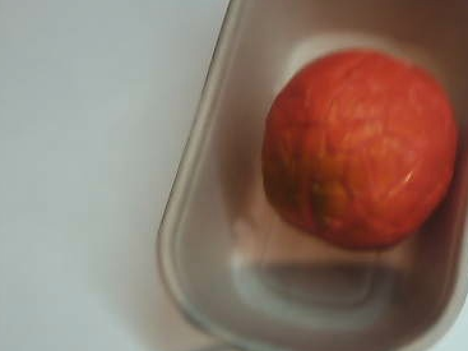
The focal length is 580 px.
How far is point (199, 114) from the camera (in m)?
0.231
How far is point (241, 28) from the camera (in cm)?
24.5
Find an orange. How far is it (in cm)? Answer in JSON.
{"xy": [361, 135], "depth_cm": 19.6}
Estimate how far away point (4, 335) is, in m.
0.264
